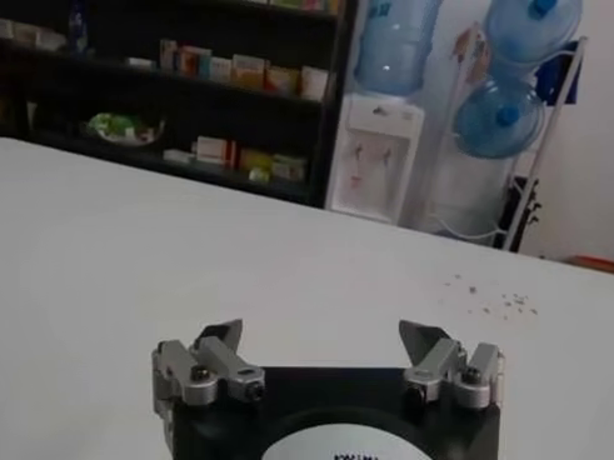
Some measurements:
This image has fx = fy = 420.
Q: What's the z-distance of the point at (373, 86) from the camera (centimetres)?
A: About 152.1 centimetres
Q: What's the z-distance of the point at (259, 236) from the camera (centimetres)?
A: About 54.9 centimetres
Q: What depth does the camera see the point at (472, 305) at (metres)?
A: About 0.469 metres
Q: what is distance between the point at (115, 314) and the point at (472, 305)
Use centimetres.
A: About 37.3 centimetres
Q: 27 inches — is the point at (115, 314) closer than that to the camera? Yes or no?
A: Yes
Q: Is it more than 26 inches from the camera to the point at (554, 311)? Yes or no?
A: No
